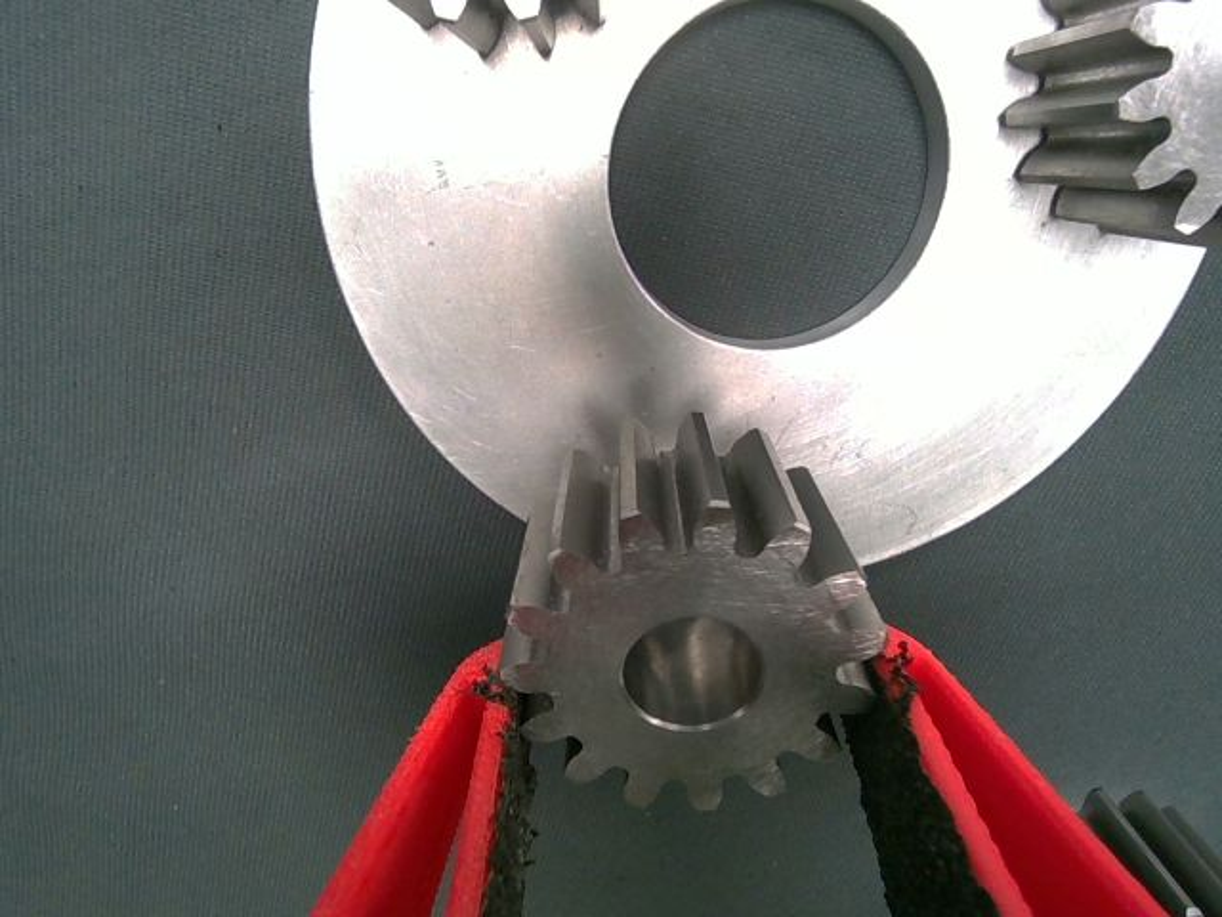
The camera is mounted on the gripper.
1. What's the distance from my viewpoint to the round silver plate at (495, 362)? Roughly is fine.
~5 inches
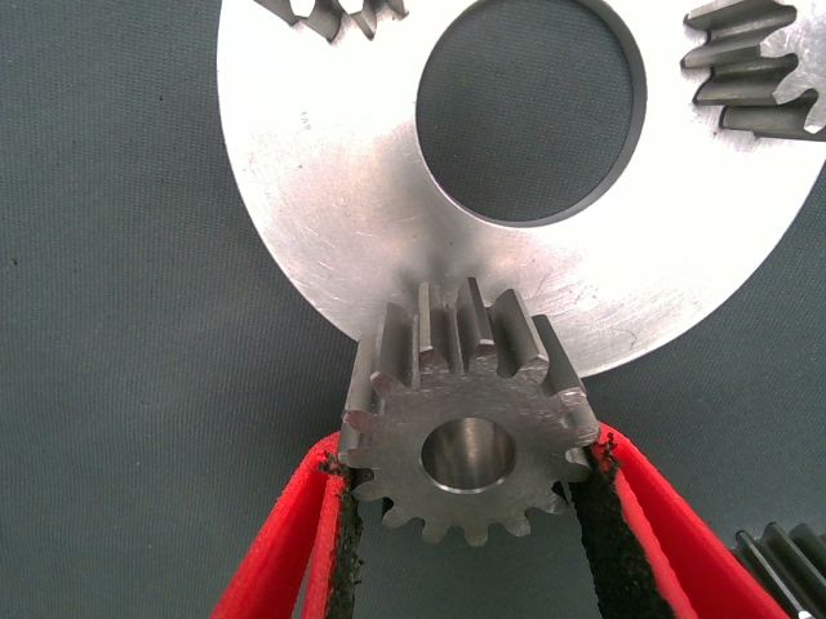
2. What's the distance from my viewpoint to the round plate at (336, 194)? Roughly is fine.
~4 inches
